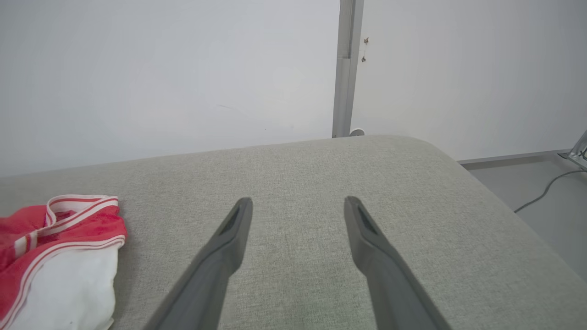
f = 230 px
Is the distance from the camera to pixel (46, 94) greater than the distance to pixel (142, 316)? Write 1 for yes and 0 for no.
1
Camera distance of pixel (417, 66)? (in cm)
About 55.2cm
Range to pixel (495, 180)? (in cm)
About 79.6cm
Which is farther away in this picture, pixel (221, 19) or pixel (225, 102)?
Pixel (225, 102)
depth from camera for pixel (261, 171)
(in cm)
About 31.2cm
